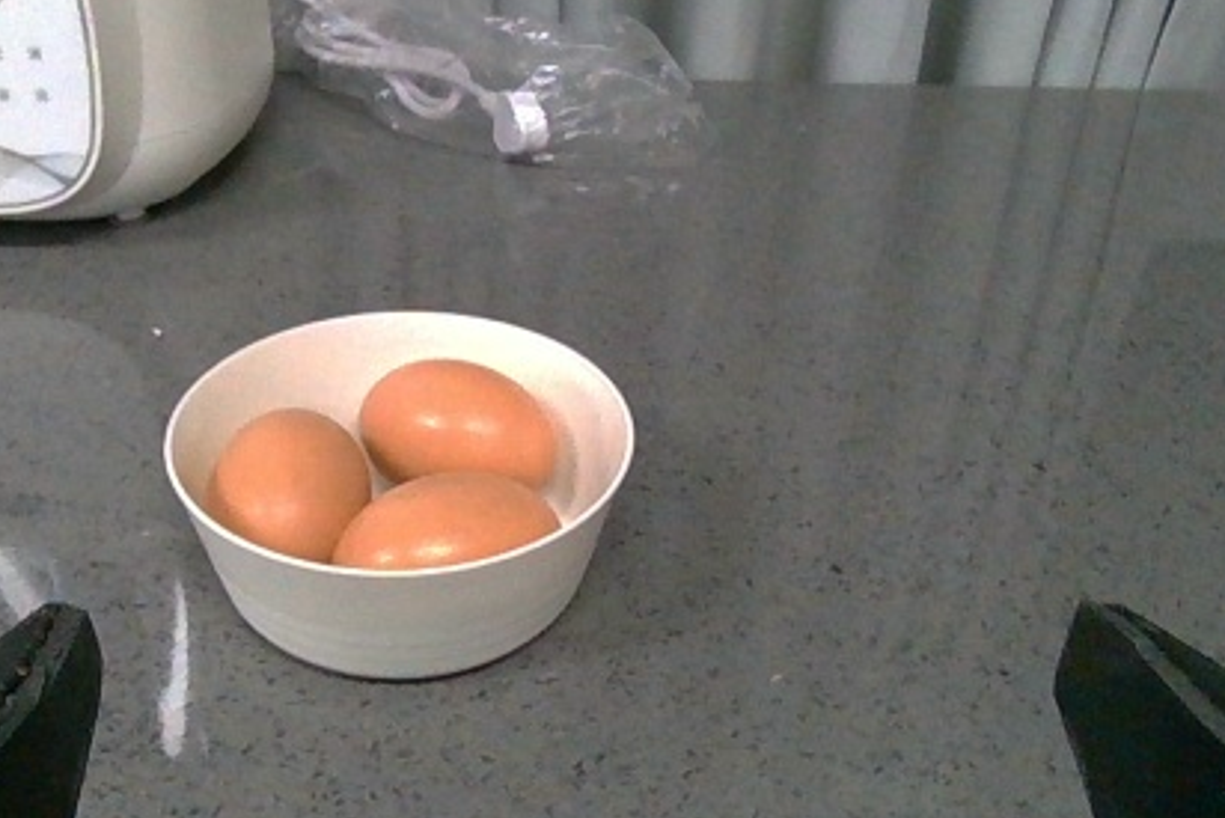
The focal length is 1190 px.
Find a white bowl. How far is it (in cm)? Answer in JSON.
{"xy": [462, 617], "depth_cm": 27.0}
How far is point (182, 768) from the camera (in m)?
0.27
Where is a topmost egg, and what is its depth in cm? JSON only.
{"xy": [441, 414], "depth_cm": 32.7}
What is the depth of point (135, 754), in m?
0.27
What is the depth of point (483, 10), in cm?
66.1
